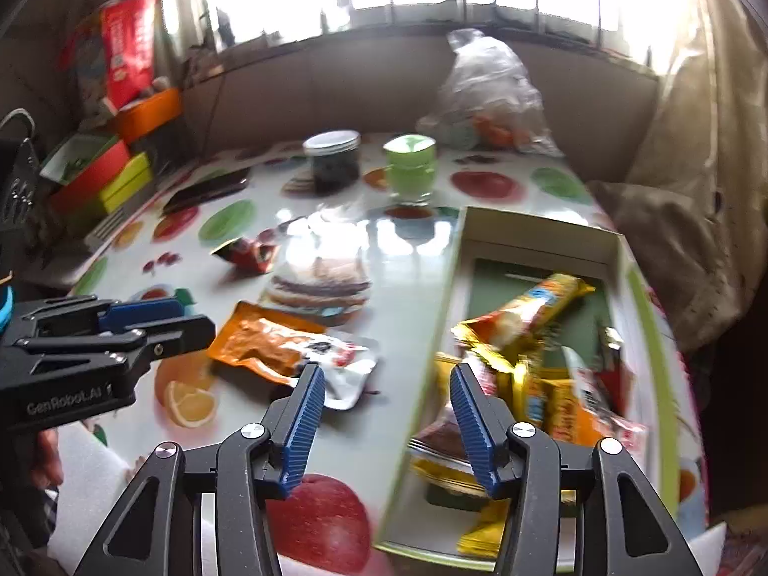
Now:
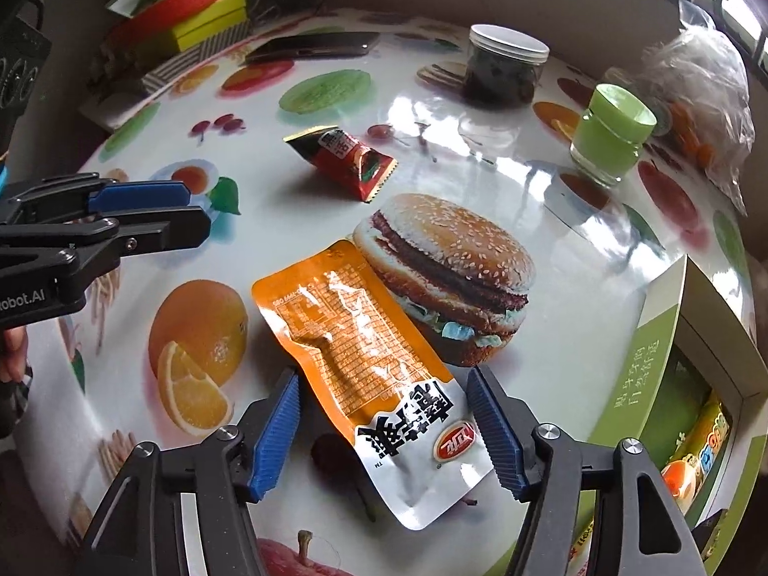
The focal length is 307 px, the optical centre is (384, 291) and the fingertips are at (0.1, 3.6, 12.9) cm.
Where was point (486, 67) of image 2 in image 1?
[322, 167]
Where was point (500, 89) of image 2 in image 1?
[336, 178]
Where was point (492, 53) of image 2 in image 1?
[320, 156]
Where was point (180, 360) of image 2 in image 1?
[178, 388]
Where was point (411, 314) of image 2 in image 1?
[304, 314]
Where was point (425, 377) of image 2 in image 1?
[316, 333]
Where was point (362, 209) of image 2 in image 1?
[265, 277]
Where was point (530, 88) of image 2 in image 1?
[354, 167]
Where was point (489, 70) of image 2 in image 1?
[324, 168]
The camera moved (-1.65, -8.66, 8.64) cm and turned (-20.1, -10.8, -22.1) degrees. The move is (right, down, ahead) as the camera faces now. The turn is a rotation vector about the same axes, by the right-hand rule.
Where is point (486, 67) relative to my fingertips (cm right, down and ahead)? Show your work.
In image 1: (322, 167)
Lens distortion: too large to triangulate
Depth by eye ≈ 19.6 cm
Right of the camera ≈ 8.6 cm
Down from the camera ≈ -18.7 cm
Offset = (right, down, depth) − fingertips = (8.6, -18.7, 19.6) − (0.1, 3.6, 12.9) = (8.5, -22.3, 6.7) cm
Would the fingertips close on that exact spot? no
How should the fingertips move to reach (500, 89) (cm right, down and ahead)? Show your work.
In image 1: (336, 178)
Lens distortion: too large to triangulate
Depth by eye ≈ 20.6 cm
Right of the camera ≈ 9.9 cm
Down from the camera ≈ -17.1 cm
Offset = (right, down, depth) − fingertips = (9.9, -17.1, 20.6) − (0.1, 3.6, 12.9) = (9.8, -20.7, 7.7) cm
Would the fingertips close on that exact spot? no
